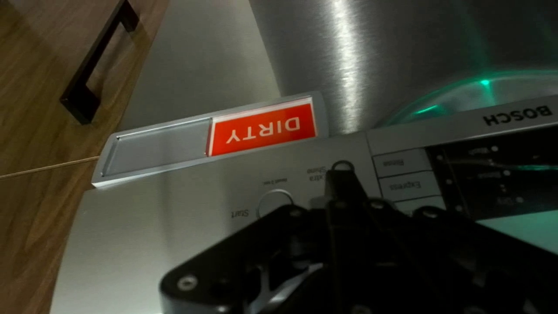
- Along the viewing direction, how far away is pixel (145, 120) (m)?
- 0.278 m
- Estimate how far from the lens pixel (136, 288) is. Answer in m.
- 0.177 m
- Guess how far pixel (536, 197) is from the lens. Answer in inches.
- 6.1 in
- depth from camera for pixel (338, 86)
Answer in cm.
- 25.3 cm
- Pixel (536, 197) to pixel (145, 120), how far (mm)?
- 276 mm
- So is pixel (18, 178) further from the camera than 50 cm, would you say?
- no
